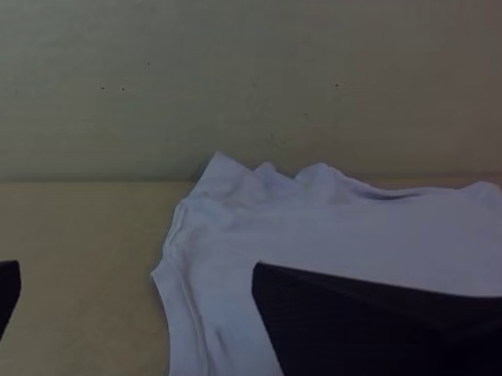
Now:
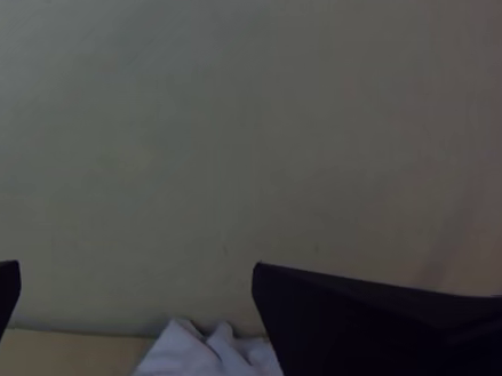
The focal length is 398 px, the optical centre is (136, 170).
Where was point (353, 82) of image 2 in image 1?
out of view
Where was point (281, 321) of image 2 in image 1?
on the gripper
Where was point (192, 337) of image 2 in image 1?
[239, 164]
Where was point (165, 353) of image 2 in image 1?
[215, 178]
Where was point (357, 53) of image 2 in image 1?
out of view
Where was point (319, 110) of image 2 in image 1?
out of view
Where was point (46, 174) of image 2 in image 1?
[93, 22]
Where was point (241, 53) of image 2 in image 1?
out of view
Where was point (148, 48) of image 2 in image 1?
out of view
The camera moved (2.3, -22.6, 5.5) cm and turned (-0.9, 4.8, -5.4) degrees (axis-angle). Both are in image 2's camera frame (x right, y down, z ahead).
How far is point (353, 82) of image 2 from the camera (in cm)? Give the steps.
In image 1: out of view, so can't triangulate
Depth by eye: about 44.1 cm
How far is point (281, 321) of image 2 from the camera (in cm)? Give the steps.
In image 1: it moves with the camera, so can't triangulate
Depth by eye: about 8.6 cm
